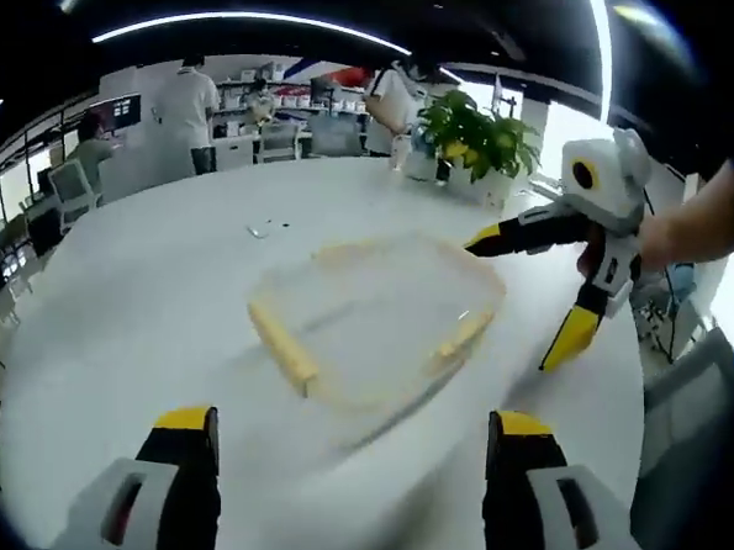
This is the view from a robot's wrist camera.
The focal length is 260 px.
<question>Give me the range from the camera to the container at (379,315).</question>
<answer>In this image, the depth of the container at (379,315) is roughly 25.2cm.</answer>
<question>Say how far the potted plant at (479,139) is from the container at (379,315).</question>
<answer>The container at (379,315) lies at a distance from the potted plant at (479,139) of about 59.9cm.</answer>
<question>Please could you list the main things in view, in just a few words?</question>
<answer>Grippers, table, plant, people, chairs, shelves, lights</answer>
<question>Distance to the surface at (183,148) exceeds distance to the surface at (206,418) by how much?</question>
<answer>The depth gap between the surface at (206,418) and the farther surface at (183,148) is 158.3cm.</answer>
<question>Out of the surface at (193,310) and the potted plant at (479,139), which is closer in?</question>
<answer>Of the potted plant at (479,139) and the surface at (193,310), the one nearer the lens is the surface at (193,310).</answer>
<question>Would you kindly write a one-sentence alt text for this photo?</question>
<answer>Black, white and yellow grippers around a blurry, see-through object with yellowish edges at a white table in a busy office.</answer>
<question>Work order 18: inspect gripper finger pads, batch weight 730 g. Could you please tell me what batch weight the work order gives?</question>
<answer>730 g</answer>
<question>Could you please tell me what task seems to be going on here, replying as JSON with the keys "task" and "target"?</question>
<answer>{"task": "handling an object with hand-held grippers", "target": "clear object with yellowish edges"}</answer>
